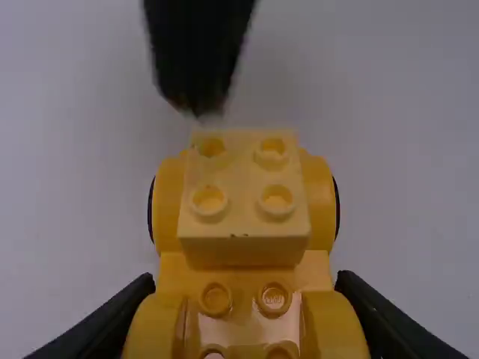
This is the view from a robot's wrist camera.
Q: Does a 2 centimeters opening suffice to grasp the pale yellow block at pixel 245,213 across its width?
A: Nope.
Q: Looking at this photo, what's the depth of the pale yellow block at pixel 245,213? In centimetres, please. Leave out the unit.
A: 7.3
